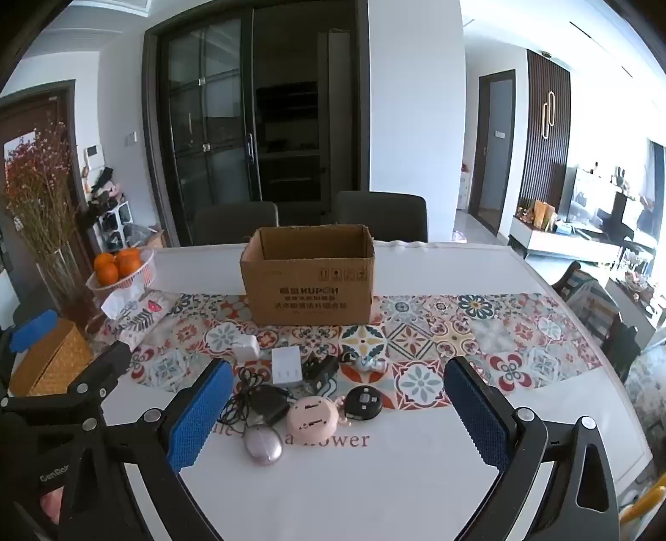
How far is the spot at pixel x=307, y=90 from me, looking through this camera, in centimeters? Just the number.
161.3

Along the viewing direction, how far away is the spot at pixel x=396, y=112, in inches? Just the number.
51.6

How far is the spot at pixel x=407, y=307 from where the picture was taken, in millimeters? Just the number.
551

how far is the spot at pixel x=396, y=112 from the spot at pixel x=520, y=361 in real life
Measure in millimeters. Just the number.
1449

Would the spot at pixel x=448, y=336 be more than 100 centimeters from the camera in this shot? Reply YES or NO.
NO

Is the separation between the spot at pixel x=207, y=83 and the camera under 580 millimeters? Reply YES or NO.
NO

